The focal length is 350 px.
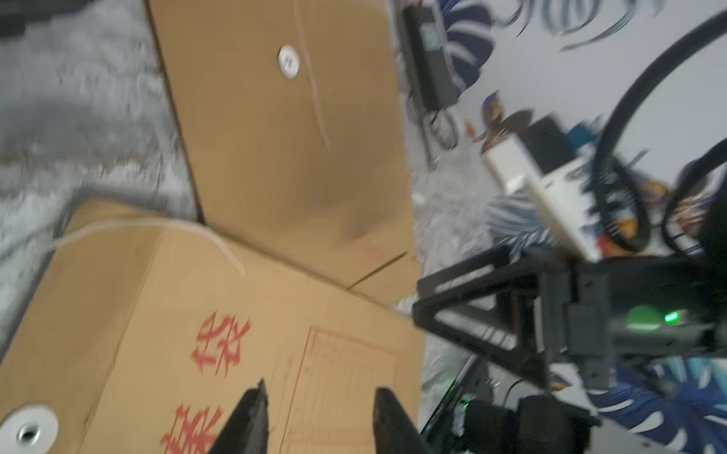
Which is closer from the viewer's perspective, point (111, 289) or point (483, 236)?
point (111, 289)

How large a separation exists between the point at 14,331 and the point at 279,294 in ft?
0.537

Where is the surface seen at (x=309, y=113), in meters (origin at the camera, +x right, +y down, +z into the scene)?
(-0.053, -0.101, 0.320)

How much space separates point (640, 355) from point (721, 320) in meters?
0.045

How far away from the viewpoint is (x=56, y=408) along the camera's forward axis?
16.9 cm

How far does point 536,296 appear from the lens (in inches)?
9.44

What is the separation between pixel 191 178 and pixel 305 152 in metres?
0.110

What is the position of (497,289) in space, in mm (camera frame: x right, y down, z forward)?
(86, 38, 246)

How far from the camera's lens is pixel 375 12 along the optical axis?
415mm

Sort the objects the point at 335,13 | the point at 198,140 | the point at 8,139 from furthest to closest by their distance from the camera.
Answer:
the point at 335,13 → the point at 198,140 → the point at 8,139

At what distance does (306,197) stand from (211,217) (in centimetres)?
9.3

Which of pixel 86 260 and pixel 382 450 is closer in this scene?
pixel 382 450

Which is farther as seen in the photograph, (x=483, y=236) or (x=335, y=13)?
(x=483, y=236)

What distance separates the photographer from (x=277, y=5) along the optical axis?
11.74 inches

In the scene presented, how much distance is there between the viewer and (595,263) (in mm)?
247

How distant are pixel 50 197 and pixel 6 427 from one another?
0.360ft

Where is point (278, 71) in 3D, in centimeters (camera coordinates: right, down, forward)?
(-7.6, -12.9, 29.5)

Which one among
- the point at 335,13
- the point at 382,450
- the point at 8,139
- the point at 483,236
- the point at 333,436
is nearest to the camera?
the point at 382,450

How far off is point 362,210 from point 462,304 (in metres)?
0.150

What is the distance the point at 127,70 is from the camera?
0.203 metres

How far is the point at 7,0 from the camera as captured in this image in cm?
11.2

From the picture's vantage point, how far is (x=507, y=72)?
0.632 metres

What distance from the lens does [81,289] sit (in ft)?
0.589
